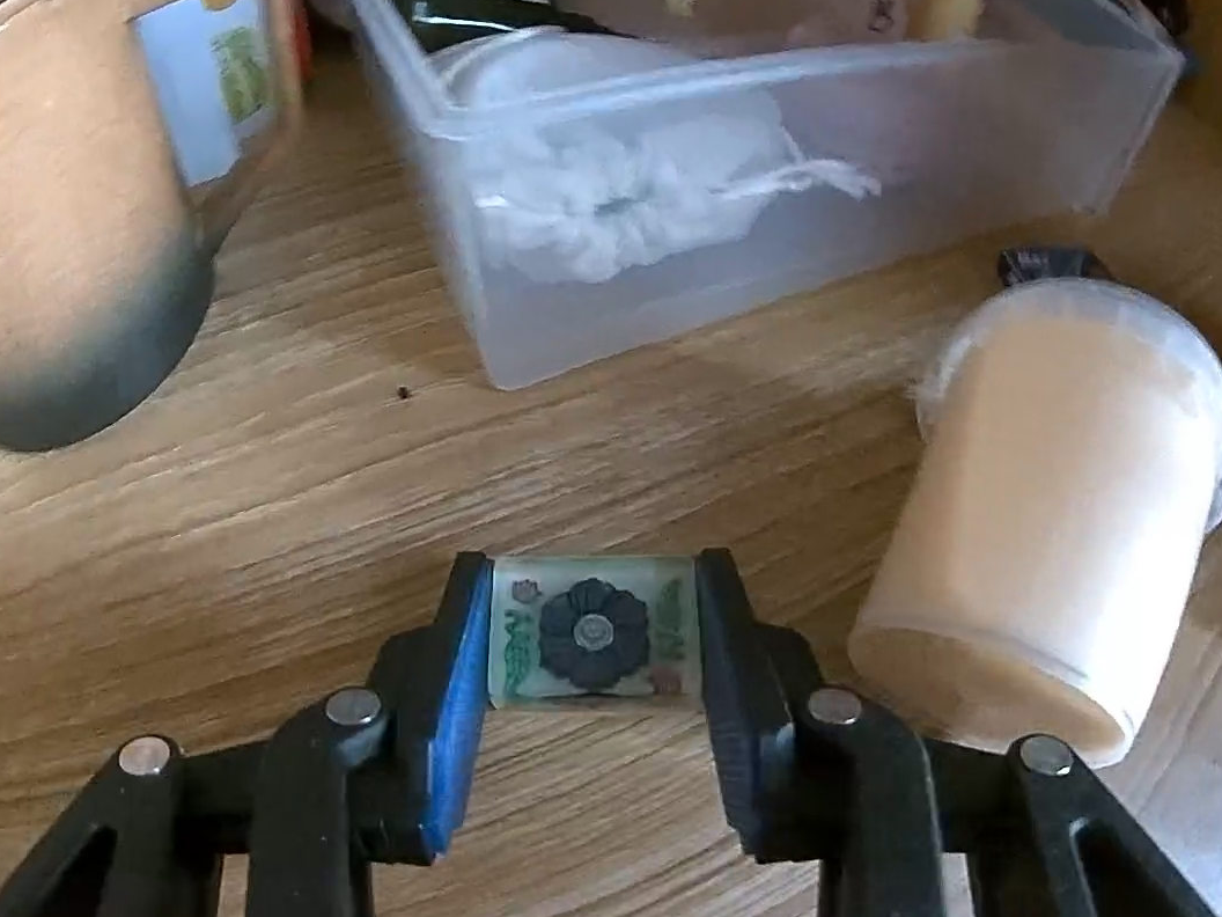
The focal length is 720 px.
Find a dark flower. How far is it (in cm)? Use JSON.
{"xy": [594, 629], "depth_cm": 11.0}
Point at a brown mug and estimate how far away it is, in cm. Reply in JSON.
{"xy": [15, 196], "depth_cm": 9.5}
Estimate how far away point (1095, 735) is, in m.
0.074
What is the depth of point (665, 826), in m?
0.106
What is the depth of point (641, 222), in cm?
13.6
